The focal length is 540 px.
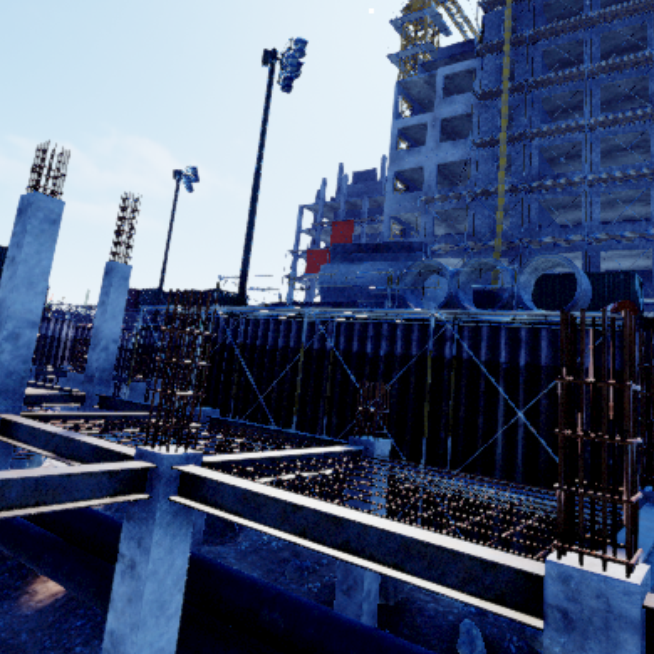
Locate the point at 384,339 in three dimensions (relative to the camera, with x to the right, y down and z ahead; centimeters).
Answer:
(169, 27, 1602)

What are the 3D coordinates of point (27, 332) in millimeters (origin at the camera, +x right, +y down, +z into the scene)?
(-5640, 52, 10134)

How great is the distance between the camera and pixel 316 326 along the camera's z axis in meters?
17.6

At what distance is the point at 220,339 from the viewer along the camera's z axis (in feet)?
65.9

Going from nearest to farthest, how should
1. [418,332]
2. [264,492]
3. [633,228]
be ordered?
[264,492] < [418,332] < [633,228]

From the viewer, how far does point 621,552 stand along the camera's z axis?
5.18 meters

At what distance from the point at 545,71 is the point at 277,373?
37079mm

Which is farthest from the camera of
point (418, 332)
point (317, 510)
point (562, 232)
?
point (562, 232)

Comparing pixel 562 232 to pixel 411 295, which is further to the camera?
pixel 562 232

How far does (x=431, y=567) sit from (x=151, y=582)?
3.57m

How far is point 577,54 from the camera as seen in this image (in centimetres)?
3949

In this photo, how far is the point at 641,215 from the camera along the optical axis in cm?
4002

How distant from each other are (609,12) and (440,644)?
40445mm

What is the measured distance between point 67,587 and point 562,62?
46189 mm

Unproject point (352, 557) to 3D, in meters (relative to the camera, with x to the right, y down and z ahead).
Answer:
(0.24, 2.13, 5.36)

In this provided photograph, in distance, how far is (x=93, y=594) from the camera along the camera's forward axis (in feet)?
34.0

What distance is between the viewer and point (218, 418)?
44.3 ft

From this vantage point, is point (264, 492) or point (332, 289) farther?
point (332, 289)

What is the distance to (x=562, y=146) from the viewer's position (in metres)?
38.4

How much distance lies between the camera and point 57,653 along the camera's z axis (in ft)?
36.0

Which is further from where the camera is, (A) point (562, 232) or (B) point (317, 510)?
(A) point (562, 232)

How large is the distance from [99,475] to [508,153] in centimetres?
3948

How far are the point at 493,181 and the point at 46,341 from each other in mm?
35450
